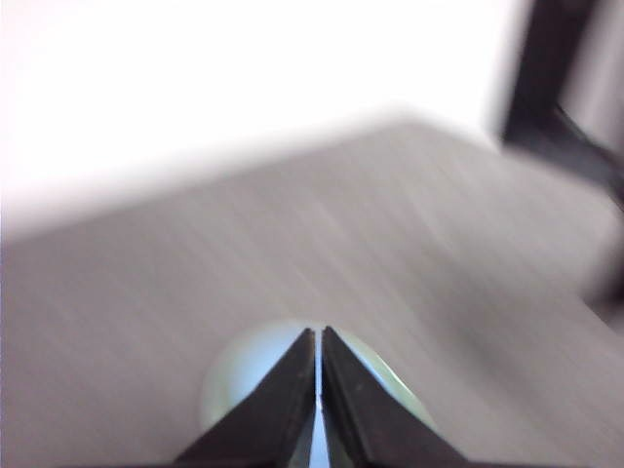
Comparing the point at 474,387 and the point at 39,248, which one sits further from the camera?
the point at 39,248

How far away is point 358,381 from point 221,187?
76.0cm

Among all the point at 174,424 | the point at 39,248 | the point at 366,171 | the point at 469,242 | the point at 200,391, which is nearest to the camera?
the point at 174,424

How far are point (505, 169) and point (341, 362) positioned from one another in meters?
1.010

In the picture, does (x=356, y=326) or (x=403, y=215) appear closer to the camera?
(x=356, y=326)

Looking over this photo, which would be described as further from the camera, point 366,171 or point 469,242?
point 366,171

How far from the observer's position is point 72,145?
2.184 ft

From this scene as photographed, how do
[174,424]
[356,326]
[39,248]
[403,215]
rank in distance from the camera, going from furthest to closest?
[403,215]
[39,248]
[356,326]
[174,424]

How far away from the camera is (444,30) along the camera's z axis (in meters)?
1.051

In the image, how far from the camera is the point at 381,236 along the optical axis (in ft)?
2.423

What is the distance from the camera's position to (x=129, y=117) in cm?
70.2

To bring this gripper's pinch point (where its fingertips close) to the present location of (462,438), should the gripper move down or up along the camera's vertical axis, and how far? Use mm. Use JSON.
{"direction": "down", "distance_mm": 175}

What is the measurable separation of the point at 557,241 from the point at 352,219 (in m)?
0.359

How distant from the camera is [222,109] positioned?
81.1cm

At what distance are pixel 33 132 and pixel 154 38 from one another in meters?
0.219

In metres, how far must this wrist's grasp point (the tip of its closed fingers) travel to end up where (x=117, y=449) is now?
0.373

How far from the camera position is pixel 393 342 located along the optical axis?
1.777ft

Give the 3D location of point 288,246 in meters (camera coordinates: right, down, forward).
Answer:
(-0.049, 0.018, 0.691)

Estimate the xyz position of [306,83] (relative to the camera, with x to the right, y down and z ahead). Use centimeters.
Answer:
(-2.6, -31.1, 91.2)

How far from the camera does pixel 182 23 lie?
686mm

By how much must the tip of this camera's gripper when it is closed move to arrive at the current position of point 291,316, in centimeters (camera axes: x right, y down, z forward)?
(-3.7, 7.5, 44.2)

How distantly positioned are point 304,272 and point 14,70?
0.462m

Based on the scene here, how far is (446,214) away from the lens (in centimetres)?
81.5

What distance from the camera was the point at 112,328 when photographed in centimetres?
52.1

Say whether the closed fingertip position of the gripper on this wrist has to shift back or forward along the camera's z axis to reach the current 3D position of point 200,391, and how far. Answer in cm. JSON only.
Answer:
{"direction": "forward", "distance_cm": 33.9}

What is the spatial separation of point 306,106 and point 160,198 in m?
0.371

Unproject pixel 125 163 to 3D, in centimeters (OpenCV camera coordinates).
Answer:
(-32.0, -11.8, 73.5)
